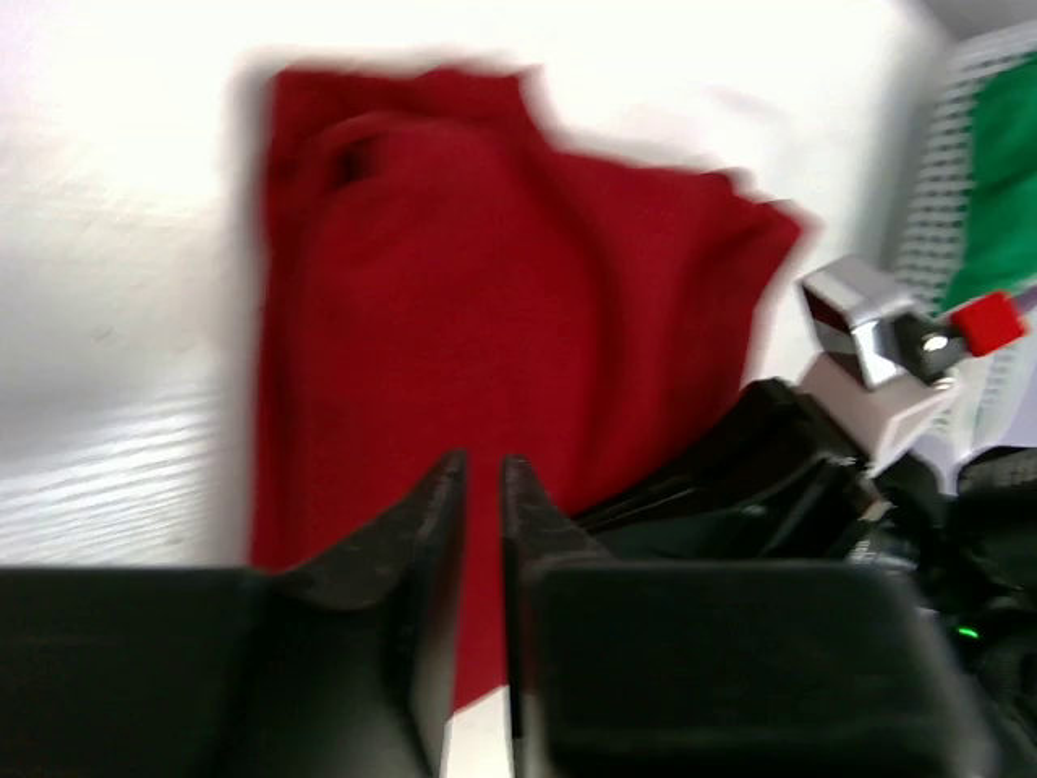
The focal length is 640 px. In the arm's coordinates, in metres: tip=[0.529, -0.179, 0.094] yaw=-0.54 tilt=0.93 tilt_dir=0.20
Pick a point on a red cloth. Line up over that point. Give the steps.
Red cloth: pixel (491, 292)
Spot straight below the gripper: (346, 407)
Offset right in the picture ≈ 0.055 m
Offset up in the picture ≈ 0.028 m
Picture right, in the arm's axes = (cos(yaw), sin(yaw)) = (cos(-0.54), sin(-0.54)) = (0.858, -0.514)
Picture up, in the arm's axes = (-sin(yaw), cos(yaw)) = (0.514, 0.858)
Move = offset right · picture right + offset up · picture up = 0.055 · (0.858, -0.514) + 0.028 · (0.514, 0.858) = (0.062, -0.004) m
New position = tip + move = (0.529, -0.179) + (0.062, -0.004) = (0.591, -0.183) m
Distance to move = √(0.062² + (-0.004)²) = 0.062 m
Lined up before the move (within 0.02 m)? 0.062 ≥ 0.02, so no
